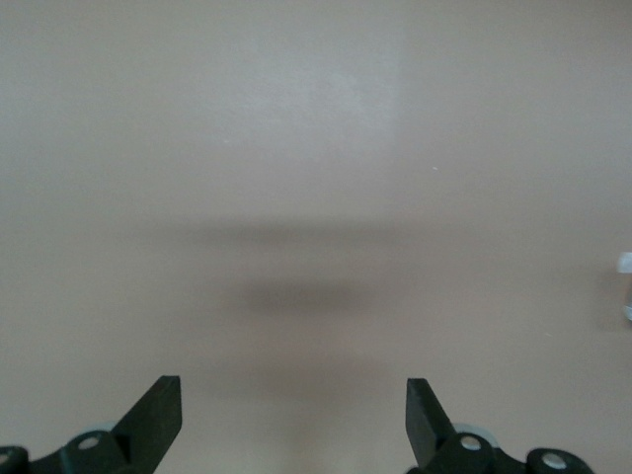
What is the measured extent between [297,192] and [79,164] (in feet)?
0.923

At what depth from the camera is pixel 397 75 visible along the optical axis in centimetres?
47.5

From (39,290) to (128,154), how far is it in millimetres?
232

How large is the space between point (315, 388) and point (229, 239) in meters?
0.259

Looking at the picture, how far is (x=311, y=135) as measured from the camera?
19.26 inches

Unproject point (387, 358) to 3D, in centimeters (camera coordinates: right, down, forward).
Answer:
(10.2, 17.5, 56.8)

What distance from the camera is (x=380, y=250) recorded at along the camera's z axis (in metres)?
0.528

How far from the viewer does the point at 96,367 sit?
0.554 meters

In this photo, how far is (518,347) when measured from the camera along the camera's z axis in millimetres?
573

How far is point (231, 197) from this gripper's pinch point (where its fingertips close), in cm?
37.5

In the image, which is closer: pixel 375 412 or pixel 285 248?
pixel 285 248

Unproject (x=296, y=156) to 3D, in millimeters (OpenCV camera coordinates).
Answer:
(-29, -109, 495)

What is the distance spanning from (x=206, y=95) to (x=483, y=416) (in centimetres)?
62.0

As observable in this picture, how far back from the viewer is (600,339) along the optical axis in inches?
22.65

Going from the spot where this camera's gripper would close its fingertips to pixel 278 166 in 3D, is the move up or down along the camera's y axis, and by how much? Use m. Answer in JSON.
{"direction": "up", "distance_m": 0.159}

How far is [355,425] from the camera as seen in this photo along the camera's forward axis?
1.948 ft

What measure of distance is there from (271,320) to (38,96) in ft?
1.342

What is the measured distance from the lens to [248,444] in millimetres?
595

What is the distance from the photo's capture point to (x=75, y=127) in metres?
0.476

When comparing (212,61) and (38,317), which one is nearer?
(212,61)

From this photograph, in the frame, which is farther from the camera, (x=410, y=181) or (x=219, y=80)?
(x=410, y=181)

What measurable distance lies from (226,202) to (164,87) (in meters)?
0.159

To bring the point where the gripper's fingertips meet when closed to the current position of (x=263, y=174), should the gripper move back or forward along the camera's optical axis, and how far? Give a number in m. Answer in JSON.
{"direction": "forward", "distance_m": 0.334}

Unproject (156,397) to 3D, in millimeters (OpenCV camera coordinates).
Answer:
(-56, 54, 131)

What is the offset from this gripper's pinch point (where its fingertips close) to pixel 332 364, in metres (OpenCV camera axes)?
(0.030, 0.121, 0.402)
